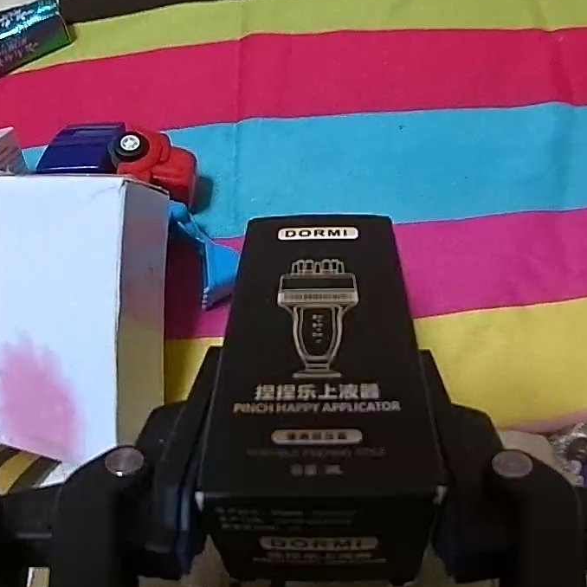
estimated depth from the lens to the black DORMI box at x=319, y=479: 7 cm
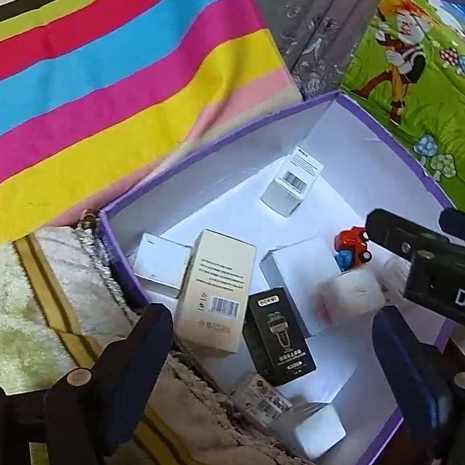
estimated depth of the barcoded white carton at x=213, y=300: 26 cm
